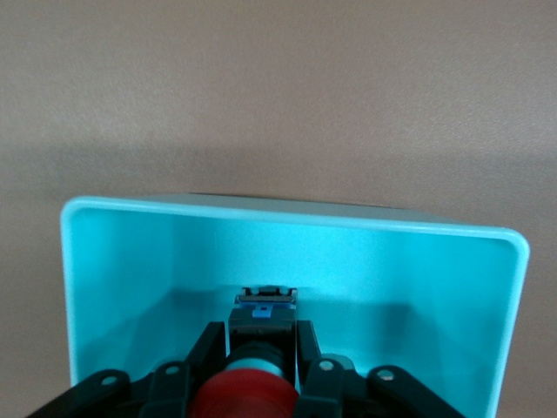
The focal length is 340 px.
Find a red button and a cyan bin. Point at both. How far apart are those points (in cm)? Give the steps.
Red button: at (244, 394), depth ≈ 10.5 cm
Cyan bin: at (288, 214), depth ≈ 12.1 cm
Offset in the image plane ≈ 5.8 cm
Depth offset = 12.1 - 10.5 = 1.6 cm
Distance = √(offset in the image plane² + depth offset²) = √(5.8² + 1.6²) = 6.0 cm
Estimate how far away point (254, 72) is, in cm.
16.1
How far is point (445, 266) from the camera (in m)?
0.153
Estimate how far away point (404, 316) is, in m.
0.182
